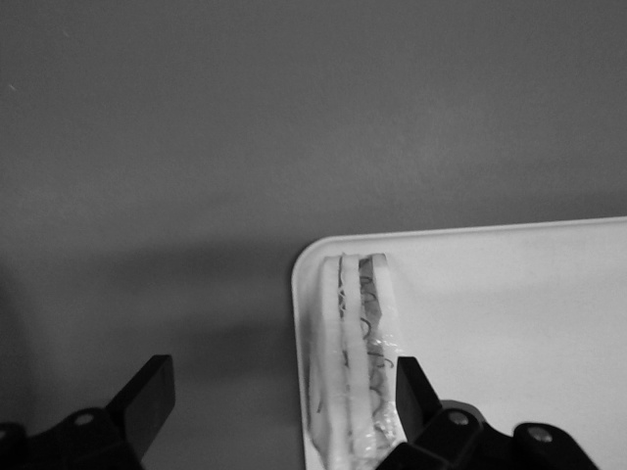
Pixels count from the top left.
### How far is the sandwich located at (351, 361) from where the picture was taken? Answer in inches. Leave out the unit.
9.3

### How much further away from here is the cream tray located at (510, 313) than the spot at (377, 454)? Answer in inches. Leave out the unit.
3.8

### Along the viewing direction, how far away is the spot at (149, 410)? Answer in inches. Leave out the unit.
5.0

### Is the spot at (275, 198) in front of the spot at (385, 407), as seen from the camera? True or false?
False

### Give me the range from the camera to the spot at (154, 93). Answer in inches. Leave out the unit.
11.1

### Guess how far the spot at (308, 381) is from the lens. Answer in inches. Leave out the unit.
11.9

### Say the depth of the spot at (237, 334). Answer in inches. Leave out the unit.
11.8

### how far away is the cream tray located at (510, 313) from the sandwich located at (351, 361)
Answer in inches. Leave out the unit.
5.9

